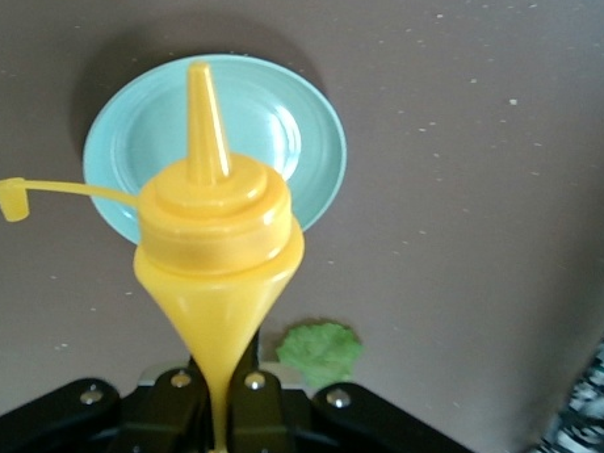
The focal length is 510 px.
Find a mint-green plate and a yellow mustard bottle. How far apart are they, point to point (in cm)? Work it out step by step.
Mint-green plate: at (280, 122), depth ≈ 39.1 cm
Yellow mustard bottle: at (221, 247), depth ≈ 11.4 cm
Offset across the image ≈ 5.2 cm
Depth offset = 39.1 - 11.4 = 27.7 cm
Straight-line distance = sqrt(offset across the image^2 + depth offset^2) = sqrt(5.2^2 + 27.7^2) = 28.2 cm
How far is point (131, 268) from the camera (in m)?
0.479
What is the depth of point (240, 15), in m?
0.341
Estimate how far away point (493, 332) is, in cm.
64.4
